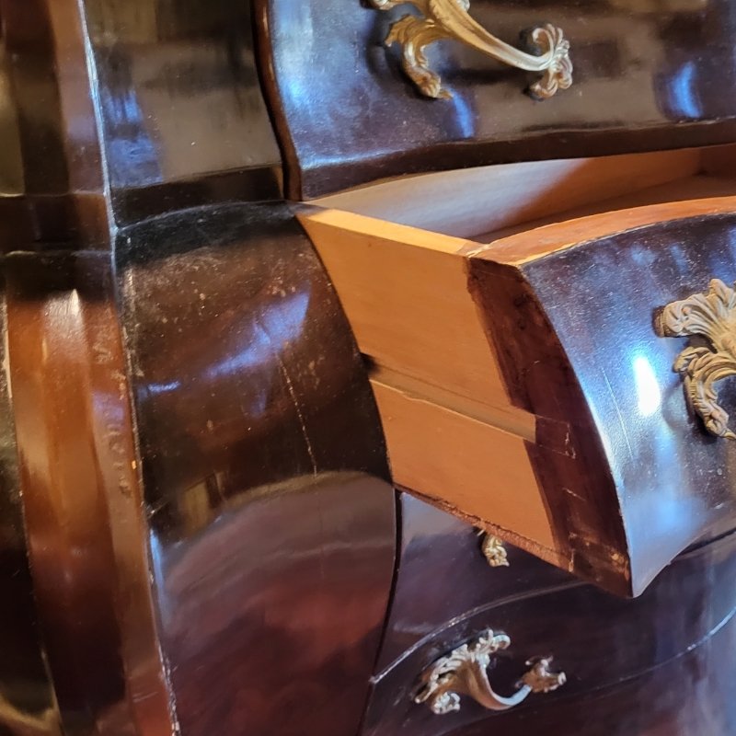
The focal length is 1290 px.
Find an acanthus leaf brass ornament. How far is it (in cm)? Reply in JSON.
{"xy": [477, 677], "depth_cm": 95.3}
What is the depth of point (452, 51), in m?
0.842
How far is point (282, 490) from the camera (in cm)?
76.5
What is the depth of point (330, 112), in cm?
79.7
